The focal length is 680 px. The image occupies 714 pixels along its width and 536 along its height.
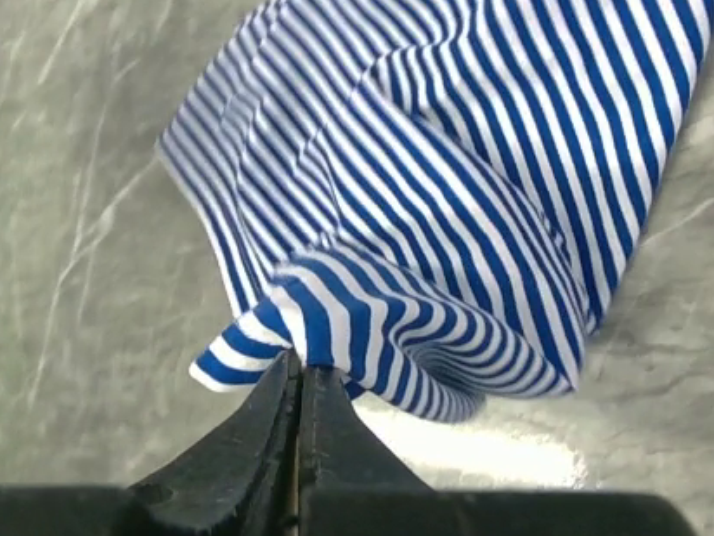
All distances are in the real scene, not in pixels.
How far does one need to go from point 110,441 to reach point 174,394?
0.238 ft

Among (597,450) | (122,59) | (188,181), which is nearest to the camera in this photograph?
(597,450)

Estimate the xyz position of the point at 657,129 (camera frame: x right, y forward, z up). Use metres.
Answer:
(0.124, 0.287, 0.057)

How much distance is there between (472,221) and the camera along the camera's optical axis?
294 millimetres

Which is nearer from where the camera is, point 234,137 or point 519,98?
point 519,98

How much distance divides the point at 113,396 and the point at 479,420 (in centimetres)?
26.3

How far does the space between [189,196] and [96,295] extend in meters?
0.115

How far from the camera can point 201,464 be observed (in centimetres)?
8.5

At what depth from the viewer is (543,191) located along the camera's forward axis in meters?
0.303

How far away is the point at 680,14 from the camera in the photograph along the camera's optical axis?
0.281 metres

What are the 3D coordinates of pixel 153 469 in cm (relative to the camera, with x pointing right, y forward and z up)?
(-13.5, 44.2, -13.3)

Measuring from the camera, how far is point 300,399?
0.375ft

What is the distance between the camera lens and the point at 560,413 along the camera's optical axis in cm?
31.2

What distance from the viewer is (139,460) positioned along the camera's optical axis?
449 millimetres

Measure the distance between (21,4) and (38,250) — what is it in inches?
7.63

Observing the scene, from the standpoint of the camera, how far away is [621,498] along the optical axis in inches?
1.33

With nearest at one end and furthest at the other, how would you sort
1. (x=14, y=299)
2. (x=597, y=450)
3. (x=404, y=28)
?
(x=597, y=450) → (x=404, y=28) → (x=14, y=299)

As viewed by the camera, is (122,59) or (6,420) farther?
(6,420)

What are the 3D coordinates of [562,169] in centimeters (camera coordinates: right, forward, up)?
(8.9, 30.1, 4.3)

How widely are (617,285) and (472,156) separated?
8.5 cm

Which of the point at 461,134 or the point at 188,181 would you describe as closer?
the point at 461,134

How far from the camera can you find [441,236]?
11.68 inches
